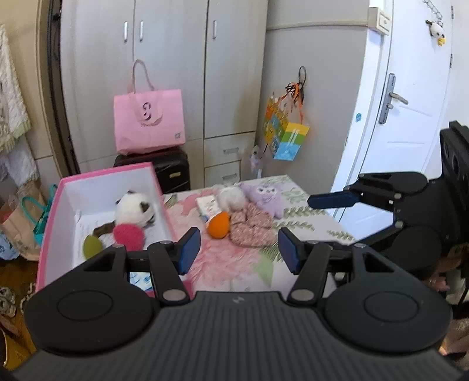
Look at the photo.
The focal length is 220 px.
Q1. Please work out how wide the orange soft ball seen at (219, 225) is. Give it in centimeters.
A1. Approx. 4.8 cm

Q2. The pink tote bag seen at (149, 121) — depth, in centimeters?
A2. Approx. 86.5 cm

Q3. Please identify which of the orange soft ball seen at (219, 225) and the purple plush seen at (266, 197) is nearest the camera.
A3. The orange soft ball

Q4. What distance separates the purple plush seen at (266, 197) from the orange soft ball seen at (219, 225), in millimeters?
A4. Approx. 136 mm

